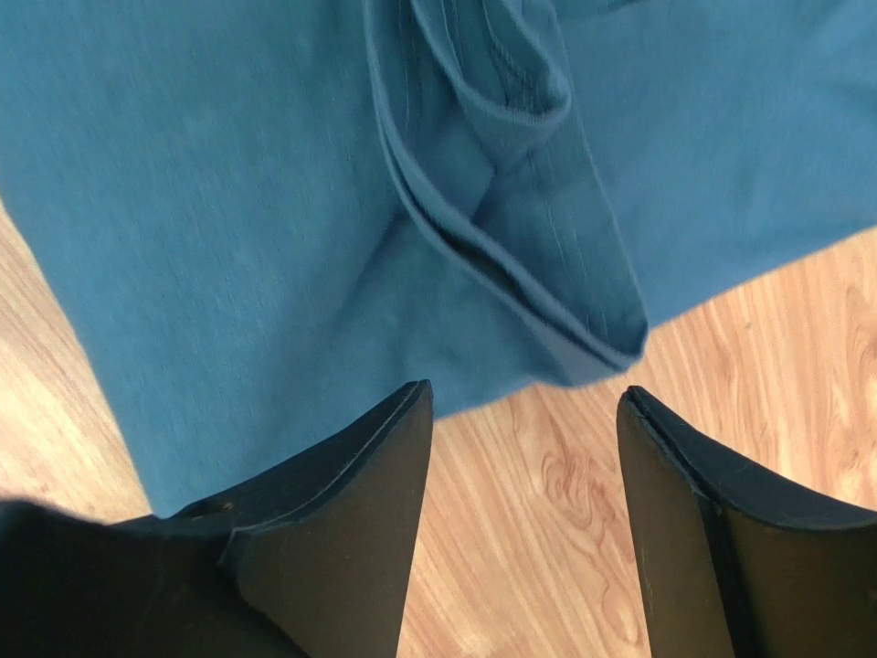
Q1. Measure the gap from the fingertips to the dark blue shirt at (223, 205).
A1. About 0.106 m.

